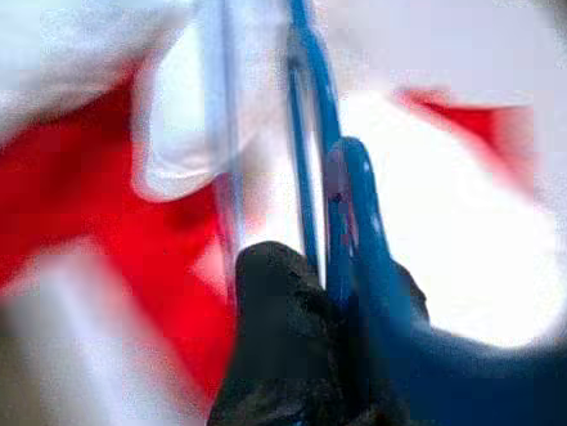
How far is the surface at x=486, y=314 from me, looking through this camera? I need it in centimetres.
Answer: 35.3 cm.
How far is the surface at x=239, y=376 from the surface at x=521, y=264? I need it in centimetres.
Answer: 34.9 cm.
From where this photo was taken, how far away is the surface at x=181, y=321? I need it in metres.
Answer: 0.281 m.
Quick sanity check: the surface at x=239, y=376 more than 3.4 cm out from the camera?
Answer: Yes.
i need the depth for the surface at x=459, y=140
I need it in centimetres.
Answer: 38.5 cm.
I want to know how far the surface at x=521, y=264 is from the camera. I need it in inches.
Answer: 14.5 in.
